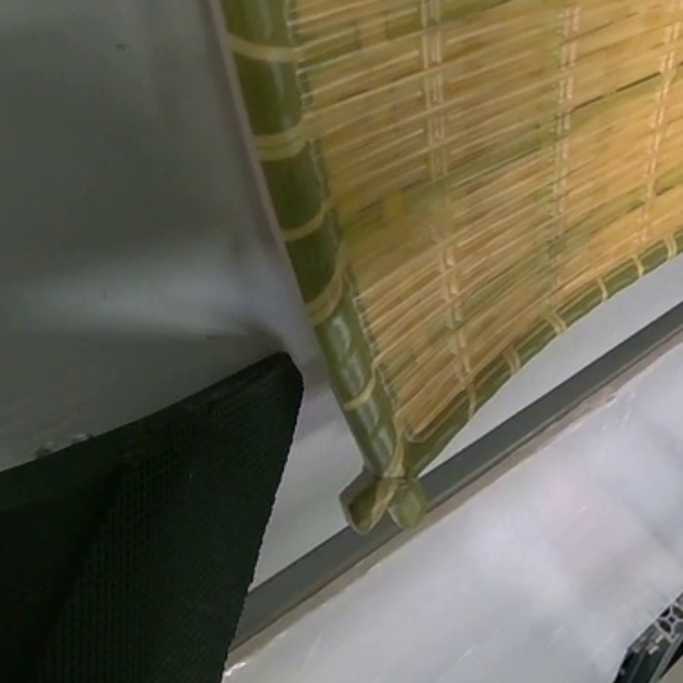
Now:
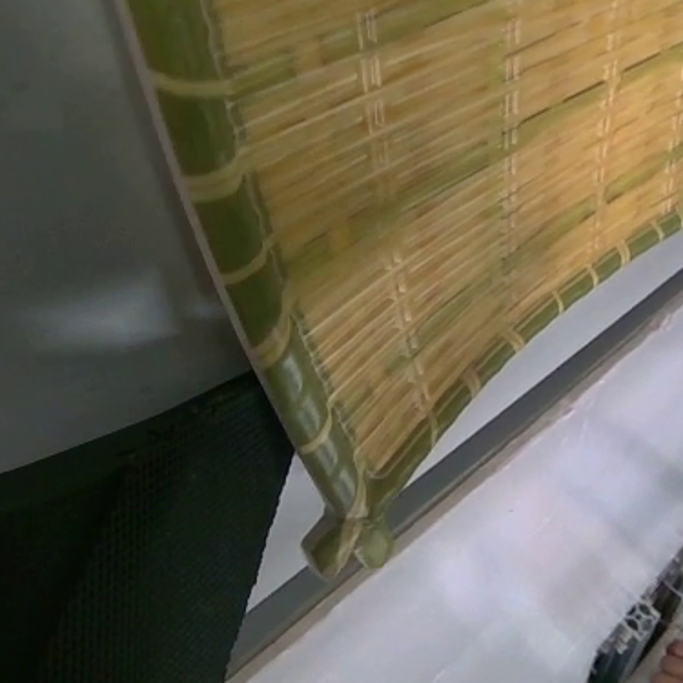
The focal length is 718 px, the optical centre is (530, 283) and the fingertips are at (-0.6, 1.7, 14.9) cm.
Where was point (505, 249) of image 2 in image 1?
[552, 232]
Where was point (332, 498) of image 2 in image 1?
[371, 455]
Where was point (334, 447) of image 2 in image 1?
[375, 406]
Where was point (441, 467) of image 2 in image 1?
[479, 444]
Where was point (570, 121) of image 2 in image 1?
[623, 110]
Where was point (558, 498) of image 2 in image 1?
[594, 488]
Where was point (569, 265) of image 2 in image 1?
[615, 253]
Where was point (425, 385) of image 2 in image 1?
[466, 357]
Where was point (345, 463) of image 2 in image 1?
[385, 423]
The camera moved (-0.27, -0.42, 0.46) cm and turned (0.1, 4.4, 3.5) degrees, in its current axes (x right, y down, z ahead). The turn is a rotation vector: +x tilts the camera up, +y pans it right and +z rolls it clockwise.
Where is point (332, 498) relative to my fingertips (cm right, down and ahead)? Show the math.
In image 1: (371, 455)
Lens distortion: small
Without the rotation = (371, 455) rotated by (-0.1, -4.4, -3.5) degrees = (323, 471)
Parallax in y = 471 - 498 = -27 px
Pixels from centre = 471 - 283 = 188 px
Depth = (focal length * move down - pixels from centre * move ahead) / parallax = (718 * (-0.42) - 188 * 0.46) / (-27) = (-301.56 - 86.48) / (-27) = -388.04 / (-27) = 14.4 cm
Right of the camera = (x - centre x) * depth / focal length = (332 - 530) * 14.4 / 718 = -4.0 cm
Down from the camera = (y - centre y) * depth / focal length = (498 - 283) * 14.4 / 718 = 4.3 cm
Offset = (right, down, depth) - fingertips = (-4.0, 4.3, 14.4) - (-0.6, 1.7, 14.9) = (-3.4, 2.6, -0.5) cm
Would closing now pinch that exact spot? maybe
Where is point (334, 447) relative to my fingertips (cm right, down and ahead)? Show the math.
In image 1: (375, 406)
Lens distortion: small
Without the rotation = (375, 406) rotated by (-0.1, -4.4, -3.5) degrees = (324, 421)
Parallax in y = 421 - 447 = -26 px
Pixels from centre = 421 - 283 = 138 px
Depth = (focal length * move down - pixels from centre * move ahead) / parallax = (718 * (-0.42) - 138 * 0.46) / (-26) = (-301.56 - 63.48) / (-26) = -365.04 / (-26) = 14.0 cm
Right of the camera = (x - centre x) * depth / focal length = (334 - 530) * 14.0 / 718 = -3.8 cm
Down from the camera = (y - centre y) * depth / focal length = (447 - 283) * 14.0 / 718 = 3.2 cm
Offset = (right, down, depth) - fingertips = (-3.8, 3.2, 14.0) - (-0.6, 1.7, 14.9) = (-3.2, 1.5, -0.9) cm
Would closing now pinch that exact spot? maybe
